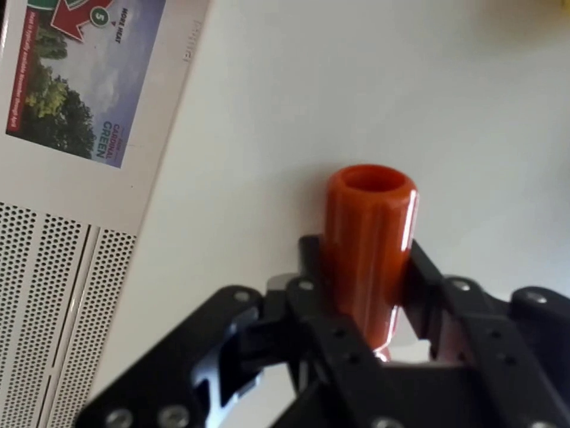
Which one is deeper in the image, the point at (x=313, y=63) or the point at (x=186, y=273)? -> The point at (x=186, y=273).
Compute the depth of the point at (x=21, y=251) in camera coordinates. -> 330 millimeters.
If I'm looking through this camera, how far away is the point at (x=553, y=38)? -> 144 millimeters.
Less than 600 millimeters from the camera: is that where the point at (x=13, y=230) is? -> Yep.
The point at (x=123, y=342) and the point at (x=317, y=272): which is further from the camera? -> The point at (x=123, y=342).
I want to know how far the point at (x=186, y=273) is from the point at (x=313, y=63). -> 86 millimeters.
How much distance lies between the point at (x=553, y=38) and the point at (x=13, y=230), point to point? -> 344 millimeters.
